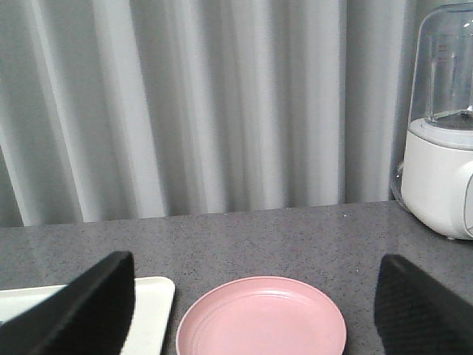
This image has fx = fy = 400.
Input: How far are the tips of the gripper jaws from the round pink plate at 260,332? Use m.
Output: The round pink plate at 260,332 is 0.403 m away.
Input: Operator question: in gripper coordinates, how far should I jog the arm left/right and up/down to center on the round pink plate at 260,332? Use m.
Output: Go 0.005 m to the right and 0.277 m down.
